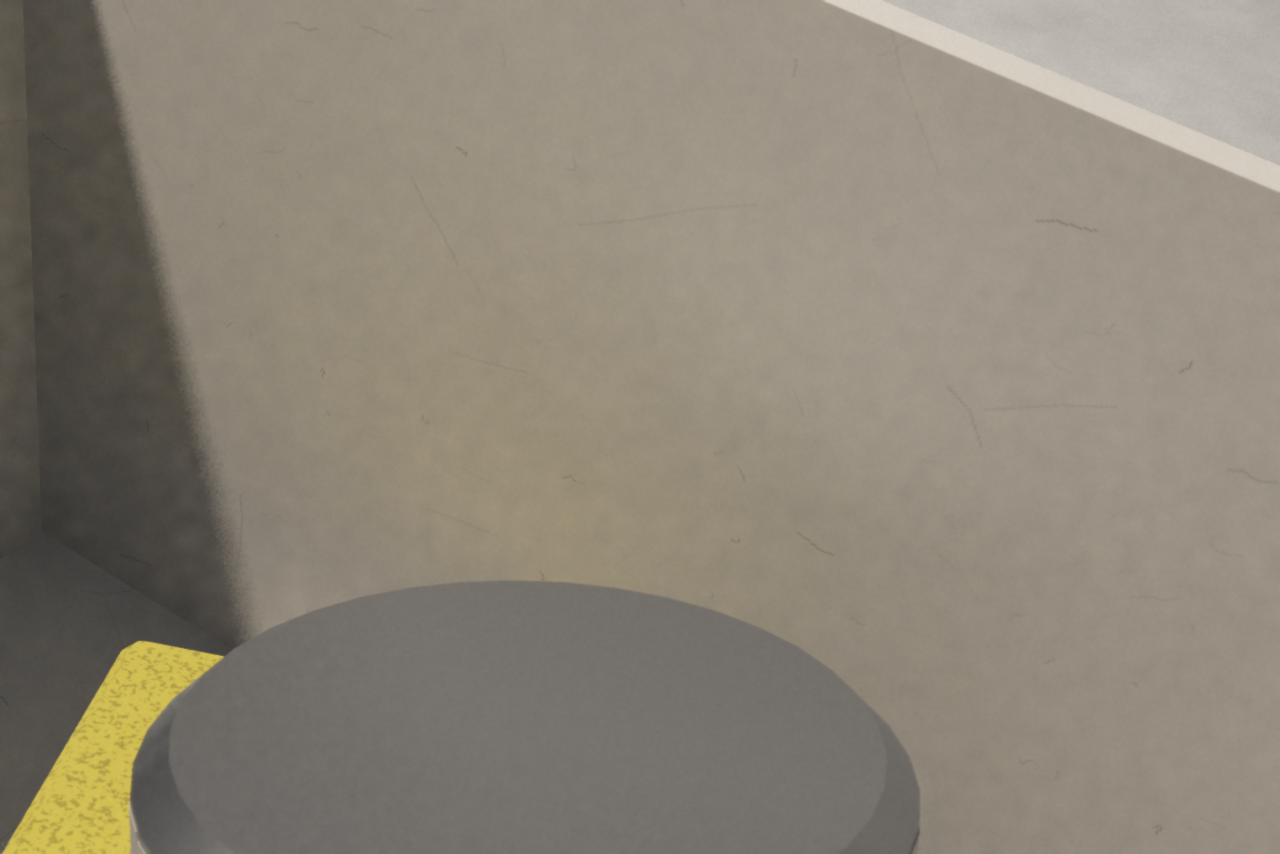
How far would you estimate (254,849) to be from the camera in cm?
18.5

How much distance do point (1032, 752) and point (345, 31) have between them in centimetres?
13.9

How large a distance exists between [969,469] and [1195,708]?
0.139 ft

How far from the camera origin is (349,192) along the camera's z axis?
28.8cm

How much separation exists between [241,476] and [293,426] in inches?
0.79

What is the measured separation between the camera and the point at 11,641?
35.4 centimetres

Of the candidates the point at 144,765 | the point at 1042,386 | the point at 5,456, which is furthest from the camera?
the point at 5,456

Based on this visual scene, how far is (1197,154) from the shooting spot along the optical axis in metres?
0.21

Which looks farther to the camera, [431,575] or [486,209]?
[431,575]

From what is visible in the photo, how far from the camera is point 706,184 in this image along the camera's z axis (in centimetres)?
25.2

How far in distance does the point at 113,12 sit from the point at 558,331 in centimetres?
8.7

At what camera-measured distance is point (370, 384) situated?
1.003ft

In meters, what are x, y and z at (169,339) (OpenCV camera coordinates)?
(-0.080, -0.015, 0.328)

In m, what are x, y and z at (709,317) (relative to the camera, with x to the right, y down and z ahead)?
(0.009, -0.015, 0.263)

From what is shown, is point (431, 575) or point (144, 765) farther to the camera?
point (431, 575)

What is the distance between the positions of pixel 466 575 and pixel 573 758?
11.3 cm

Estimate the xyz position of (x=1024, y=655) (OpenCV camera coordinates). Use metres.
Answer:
(0.052, 0.031, 0.261)

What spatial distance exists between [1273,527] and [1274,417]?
0.049 feet

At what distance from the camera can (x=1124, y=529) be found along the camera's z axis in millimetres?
243

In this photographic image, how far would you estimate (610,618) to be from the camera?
23.7 centimetres

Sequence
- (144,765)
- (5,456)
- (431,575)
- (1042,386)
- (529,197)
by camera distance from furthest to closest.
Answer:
(5,456) > (431,575) > (529,197) > (1042,386) > (144,765)

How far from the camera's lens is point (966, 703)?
27.0 centimetres
